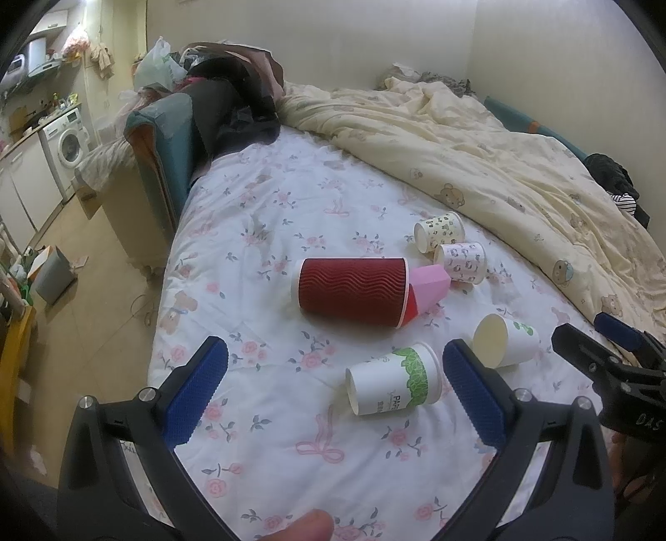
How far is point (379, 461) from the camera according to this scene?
0.203m

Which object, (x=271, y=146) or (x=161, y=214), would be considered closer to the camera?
(x=161, y=214)

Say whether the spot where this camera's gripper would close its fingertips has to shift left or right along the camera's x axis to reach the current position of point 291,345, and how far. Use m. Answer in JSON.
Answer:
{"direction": "left", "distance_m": 0.051}

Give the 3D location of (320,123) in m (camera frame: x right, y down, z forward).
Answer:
(-0.043, -0.443, 0.703)

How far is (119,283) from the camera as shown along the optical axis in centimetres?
84.8

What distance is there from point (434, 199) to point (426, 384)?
0.436m

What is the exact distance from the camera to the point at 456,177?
19.14 inches

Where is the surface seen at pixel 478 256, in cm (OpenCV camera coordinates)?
(21.8, -1.6, 34.8)

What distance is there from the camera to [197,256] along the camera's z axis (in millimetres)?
348

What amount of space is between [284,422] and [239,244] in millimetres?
271

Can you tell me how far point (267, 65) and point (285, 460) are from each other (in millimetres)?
1313

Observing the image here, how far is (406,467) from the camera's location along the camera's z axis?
7.82 inches

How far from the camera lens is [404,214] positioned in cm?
50.1

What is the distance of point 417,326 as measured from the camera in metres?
0.323

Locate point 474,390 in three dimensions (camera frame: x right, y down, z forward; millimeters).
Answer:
(52, 46, 77)

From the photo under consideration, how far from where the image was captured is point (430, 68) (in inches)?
46.86

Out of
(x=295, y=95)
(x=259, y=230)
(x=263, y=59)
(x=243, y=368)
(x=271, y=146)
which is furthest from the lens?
(x=263, y=59)

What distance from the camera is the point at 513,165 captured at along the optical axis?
627 millimetres

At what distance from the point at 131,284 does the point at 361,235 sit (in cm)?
102.2

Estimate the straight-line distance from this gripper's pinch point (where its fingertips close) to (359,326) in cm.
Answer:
19.2

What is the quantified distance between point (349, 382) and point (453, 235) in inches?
11.48

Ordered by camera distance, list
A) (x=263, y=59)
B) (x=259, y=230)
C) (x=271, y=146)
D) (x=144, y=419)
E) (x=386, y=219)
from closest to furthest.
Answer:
(x=144, y=419) < (x=259, y=230) < (x=386, y=219) < (x=271, y=146) < (x=263, y=59)

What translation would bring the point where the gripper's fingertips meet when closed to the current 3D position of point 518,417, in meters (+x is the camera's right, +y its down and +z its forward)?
(0.057, 0.011, -0.077)

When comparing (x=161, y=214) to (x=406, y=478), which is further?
(x=161, y=214)

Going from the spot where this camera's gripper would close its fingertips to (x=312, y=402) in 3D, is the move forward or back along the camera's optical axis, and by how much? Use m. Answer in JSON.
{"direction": "forward", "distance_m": 0.111}

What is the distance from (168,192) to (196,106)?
23.1cm
